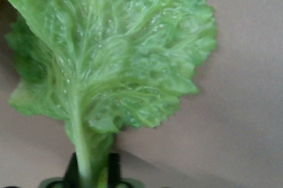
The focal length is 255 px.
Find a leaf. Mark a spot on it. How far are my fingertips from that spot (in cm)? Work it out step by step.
Where the fingertips would meet: pixel (97, 169), depth ≈ 16.4 cm
Leaf: pixel (106, 44), depth ≈ 12.4 cm
Forward = object depth − fingertip depth = 12.4 − 16.4 = -4.0 cm
Right of the fingertips ≈ 0.7 cm
Down from the fingertips ≈ -7.6 cm
Straight-line distance = √(forward² + right² + down²) = √((-4.0)² + 0.7² + (-7.6)²) = 8.6 cm
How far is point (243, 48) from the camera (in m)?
0.127
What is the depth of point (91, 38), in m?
0.124
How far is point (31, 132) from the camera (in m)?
0.176
